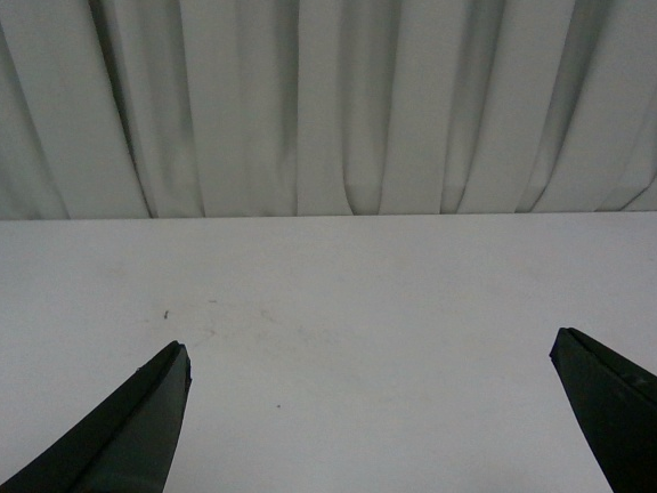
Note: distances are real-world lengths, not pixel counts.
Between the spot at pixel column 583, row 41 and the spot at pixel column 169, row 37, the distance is 49 centimeters.
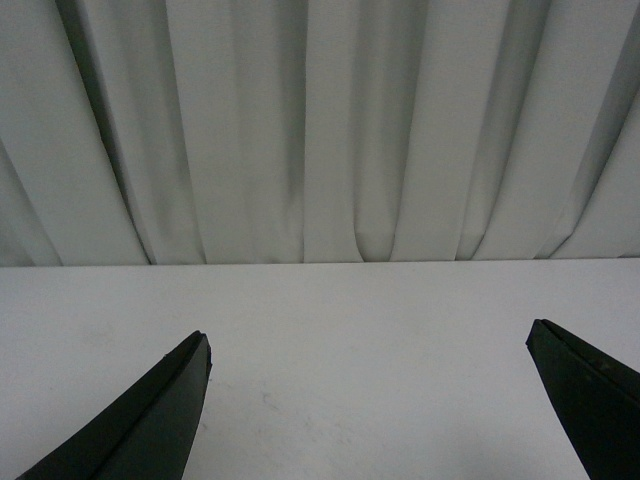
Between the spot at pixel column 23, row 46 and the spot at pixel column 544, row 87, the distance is 57 centimeters.
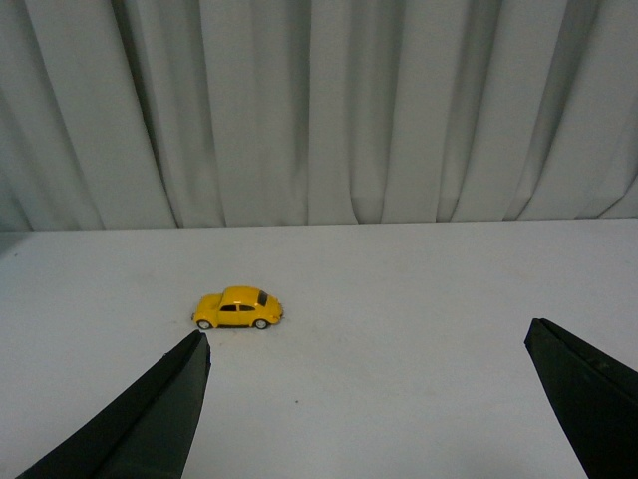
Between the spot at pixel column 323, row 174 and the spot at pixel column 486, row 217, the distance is 29 centimeters.
